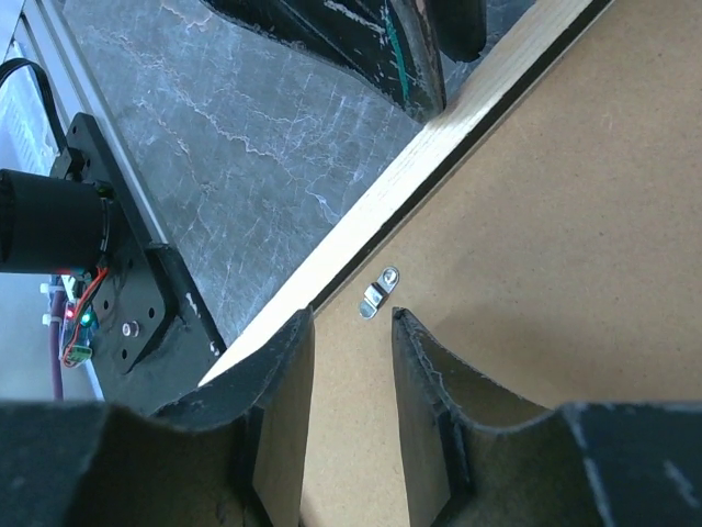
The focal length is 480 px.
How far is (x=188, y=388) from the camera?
0.874ft

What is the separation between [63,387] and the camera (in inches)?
14.06

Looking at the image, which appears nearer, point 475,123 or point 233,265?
point 475,123

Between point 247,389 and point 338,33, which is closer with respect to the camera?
point 247,389

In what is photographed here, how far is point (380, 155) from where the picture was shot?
197 mm

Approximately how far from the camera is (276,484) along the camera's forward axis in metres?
0.082

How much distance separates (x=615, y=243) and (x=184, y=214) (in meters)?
0.231

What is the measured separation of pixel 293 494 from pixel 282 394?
30mm

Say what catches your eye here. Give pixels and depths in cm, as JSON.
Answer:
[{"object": "clip", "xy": [380, 293], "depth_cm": 17.8}, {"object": "board", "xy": [608, 219], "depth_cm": 13.3}]

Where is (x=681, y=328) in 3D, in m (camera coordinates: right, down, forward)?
(0.086, 0.017, 0.121)

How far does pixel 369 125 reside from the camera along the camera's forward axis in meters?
0.202

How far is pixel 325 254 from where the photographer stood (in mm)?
187

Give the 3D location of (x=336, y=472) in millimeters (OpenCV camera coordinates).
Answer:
(-6, 83, 188)

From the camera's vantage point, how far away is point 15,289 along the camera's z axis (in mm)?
443

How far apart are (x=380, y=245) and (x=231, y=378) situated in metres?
0.101

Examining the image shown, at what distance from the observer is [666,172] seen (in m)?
0.125

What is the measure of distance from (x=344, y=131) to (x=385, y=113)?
22mm

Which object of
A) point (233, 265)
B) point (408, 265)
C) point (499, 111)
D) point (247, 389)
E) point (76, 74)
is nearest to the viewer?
point (247, 389)
